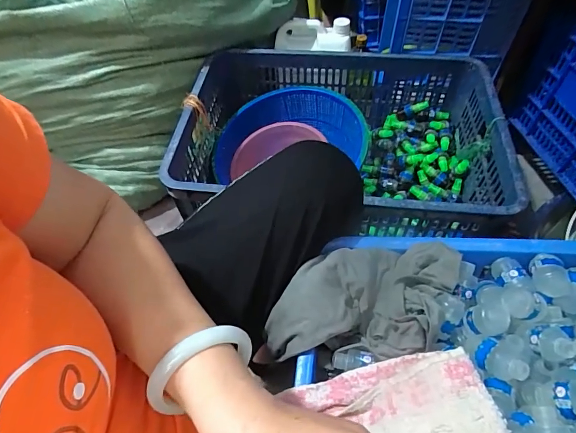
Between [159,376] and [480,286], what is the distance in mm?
345

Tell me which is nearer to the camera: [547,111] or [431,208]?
[431,208]

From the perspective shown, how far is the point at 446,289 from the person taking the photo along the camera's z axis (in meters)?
0.400

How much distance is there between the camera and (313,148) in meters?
0.447

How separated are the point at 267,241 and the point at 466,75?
0.678 meters

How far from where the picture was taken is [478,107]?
808 mm

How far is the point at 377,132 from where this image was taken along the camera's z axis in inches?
36.61

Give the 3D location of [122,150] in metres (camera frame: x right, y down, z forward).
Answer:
(-0.391, -0.156, 0.885)

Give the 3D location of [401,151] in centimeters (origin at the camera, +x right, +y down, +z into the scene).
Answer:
(26.9, -15.4, 88.5)

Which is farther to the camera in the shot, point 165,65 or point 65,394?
point 165,65

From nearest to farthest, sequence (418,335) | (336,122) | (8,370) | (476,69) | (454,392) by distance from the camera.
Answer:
1. (8,370)
2. (454,392)
3. (418,335)
4. (476,69)
5. (336,122)

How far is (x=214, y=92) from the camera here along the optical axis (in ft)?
2.807

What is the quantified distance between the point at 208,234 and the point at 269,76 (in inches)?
23.42

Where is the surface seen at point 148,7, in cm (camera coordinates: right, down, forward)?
(-26.1, -39.0, 69.9)

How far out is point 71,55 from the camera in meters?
0.735

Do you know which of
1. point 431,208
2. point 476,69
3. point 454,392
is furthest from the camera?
point 476,69

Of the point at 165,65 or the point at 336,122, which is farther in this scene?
the point at 336,122

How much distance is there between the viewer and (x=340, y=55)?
825 mm

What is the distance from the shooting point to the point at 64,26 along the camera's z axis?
27.92 inches

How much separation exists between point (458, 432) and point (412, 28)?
0.856 metres

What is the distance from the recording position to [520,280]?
40.2 cm

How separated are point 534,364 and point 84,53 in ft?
2.894

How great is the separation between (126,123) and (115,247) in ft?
2.147
